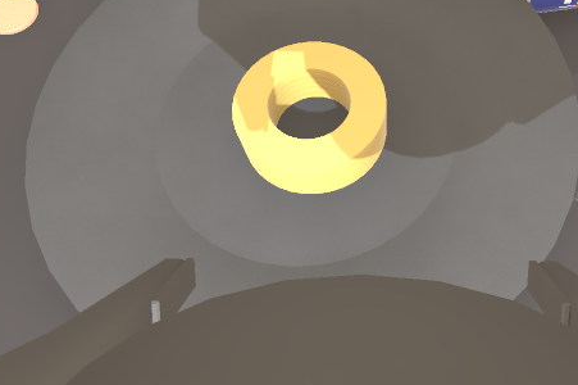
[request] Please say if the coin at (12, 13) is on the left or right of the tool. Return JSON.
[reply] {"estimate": "left"}
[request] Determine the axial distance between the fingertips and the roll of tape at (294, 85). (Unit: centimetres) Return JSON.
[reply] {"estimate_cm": 11.7}
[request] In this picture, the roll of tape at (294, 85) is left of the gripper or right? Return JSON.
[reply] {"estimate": "left"}
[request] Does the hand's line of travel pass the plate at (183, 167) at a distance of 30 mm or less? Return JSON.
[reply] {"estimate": false}
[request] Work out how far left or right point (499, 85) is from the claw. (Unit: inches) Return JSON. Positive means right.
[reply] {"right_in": 2.2}
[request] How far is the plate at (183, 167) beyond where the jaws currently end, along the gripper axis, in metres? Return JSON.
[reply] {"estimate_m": 0.108}
